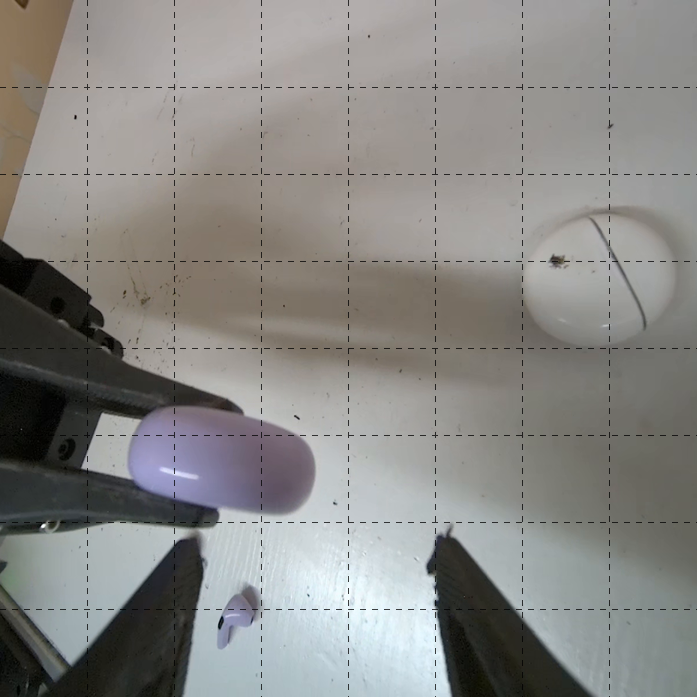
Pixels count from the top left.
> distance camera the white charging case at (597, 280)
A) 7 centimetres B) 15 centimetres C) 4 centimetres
B
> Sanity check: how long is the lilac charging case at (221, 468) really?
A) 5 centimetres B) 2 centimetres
A
